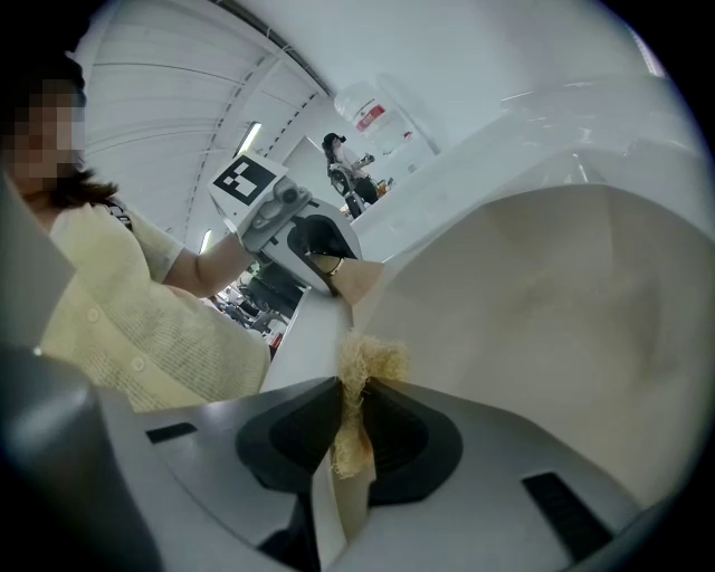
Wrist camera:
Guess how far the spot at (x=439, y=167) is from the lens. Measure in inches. about 9.3 inches
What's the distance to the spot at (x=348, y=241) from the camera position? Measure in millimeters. about 198 millimeters
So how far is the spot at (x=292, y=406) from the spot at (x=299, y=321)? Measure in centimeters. about 13.1 centimeters
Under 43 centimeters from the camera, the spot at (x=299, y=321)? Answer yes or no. yes
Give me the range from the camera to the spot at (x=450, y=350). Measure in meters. about 0.137 meters
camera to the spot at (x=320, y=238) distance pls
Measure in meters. about 0.224 meters
